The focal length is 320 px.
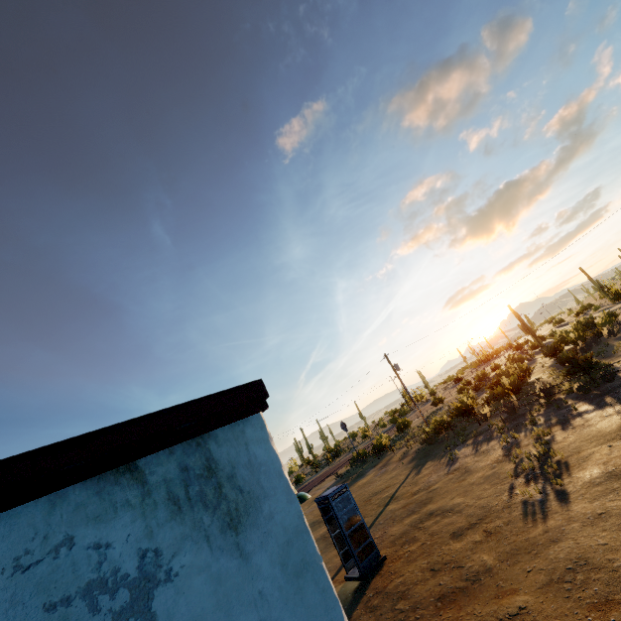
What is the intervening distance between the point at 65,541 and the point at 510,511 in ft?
40.0

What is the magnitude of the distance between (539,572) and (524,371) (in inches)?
1127

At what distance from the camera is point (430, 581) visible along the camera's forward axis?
8.59 meters

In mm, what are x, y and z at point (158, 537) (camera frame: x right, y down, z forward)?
(-952, 1424, 1988)

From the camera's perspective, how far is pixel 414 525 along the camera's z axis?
1274 cm

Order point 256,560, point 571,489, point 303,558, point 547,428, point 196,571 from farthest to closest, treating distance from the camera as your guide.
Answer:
point 547,428 > point 571,489 > point 303,558 > point 256,560 > point 196,571

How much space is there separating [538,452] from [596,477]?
3.07 m

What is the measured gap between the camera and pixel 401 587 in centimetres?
894

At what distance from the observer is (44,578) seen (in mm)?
1679

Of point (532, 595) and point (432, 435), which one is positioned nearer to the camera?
point (532, 595)

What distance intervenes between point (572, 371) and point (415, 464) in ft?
40.9

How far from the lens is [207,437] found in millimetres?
2452

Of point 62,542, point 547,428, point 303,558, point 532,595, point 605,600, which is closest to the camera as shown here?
point 62,542

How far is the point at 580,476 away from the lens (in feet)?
31.6

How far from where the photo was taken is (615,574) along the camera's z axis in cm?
575

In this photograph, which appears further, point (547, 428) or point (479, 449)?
point (479, 449)

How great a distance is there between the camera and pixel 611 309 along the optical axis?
5626 centimetres

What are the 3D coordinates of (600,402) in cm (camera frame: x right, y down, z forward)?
(1371, 438, 1495)

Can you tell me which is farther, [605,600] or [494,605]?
[494,605]

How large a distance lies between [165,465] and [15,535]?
2.54 feet

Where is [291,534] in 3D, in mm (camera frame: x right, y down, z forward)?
(-143, 1663, 2350)

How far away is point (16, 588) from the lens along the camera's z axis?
5.31 feet

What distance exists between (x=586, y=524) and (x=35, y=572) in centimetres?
1057
